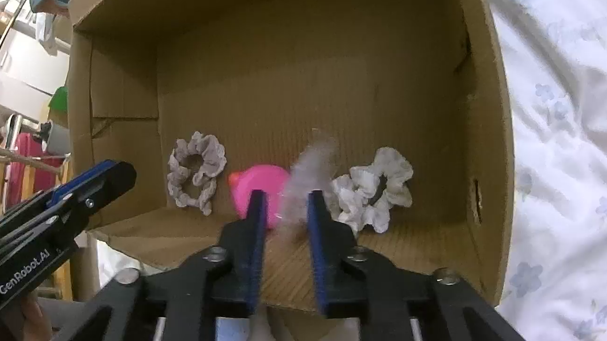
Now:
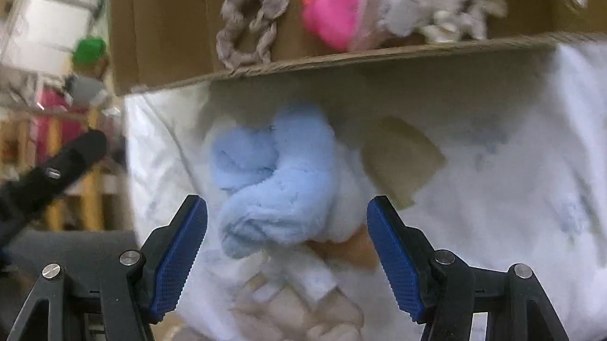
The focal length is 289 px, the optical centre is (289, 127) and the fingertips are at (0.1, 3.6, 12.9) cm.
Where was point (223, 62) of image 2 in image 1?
[174, 198]
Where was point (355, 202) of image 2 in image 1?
out of view
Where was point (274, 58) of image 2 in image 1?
[214, 208]
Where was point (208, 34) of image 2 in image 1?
[162, 169]
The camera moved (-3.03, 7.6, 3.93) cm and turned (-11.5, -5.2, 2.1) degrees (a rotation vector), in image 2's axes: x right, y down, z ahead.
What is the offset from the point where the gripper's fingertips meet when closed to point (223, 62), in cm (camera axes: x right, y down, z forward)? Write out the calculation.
Same point in image 1: (174, 198)
Lens distortion: too large to triangulate
Estimated depth: about 24.2 cm
Right of the camera: about -5.7 cm
Down from the camera: about -5.6 cm
From the fingertips = (right, down, depth) - fingertips = (-5.7, -5.6, 24.2) - (0.1, 3.6, 12.9) = (-5.8, -9.2, 11.3) cm
Would the fingertips close on that exact spot? no
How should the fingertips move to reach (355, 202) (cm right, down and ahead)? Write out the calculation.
Same point in image 1: out of view, so can't triangulate
Estimated depth: about 14.3 cm
Right of the camera: about 3.4 cm
Down from the camera: about 3.9 cm
From the fingertips = (right, down, depth) - fingertips = (3.4, 3.9, 14.3) - (0.1, 3.6, 12.9) = (3.3, 0.3, 1.4) cm
Would the fingertips close on that exact spot? maybe
